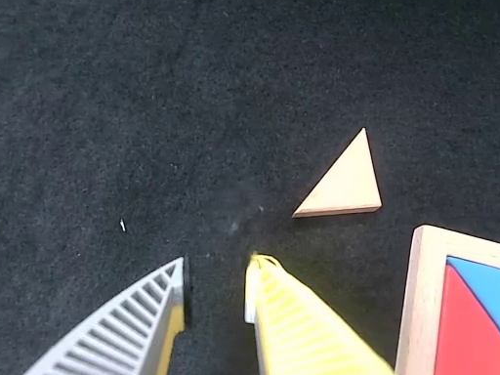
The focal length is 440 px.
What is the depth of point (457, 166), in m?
0.187
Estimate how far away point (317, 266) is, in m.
0.173
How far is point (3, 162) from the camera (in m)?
0.178
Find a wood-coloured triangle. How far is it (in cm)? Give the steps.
Position in the image: (344, 181)
Endpoints: (326, 171), (375, 210)
Span in pixels = sqrt((375 - 326)^2 + (210 - 171)^2) = 63 px
Physical span: about 2.4 cm
Distance = focal length * physical span / span in pixels = 440 * 2.4 / 63 = 16.8 cm
